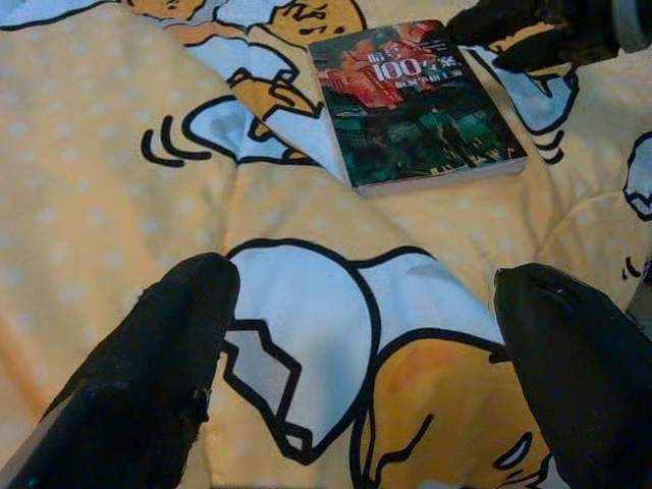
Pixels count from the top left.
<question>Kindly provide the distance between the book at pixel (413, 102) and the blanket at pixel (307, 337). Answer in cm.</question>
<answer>The direct distance between the book at pixel (413, 102) and the blanket at pixel (307, 337) works out to 23.4 cm.</answer>
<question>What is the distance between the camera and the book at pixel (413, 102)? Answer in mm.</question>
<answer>The book at pixel (413, 102) sits 357 mm from the camera.</answer>
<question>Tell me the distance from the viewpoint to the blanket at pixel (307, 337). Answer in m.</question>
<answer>Relative to the camera, the blanket at pixel (307, 337) sits at a depth of 0.224 m.</answer>
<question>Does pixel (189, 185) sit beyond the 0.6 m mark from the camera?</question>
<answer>no</answer>
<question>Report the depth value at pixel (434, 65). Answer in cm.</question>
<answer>The camera is separated from pixel (434, 65) by 38.1 cm.</answer>
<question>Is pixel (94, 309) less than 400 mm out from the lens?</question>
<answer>yes</answer>
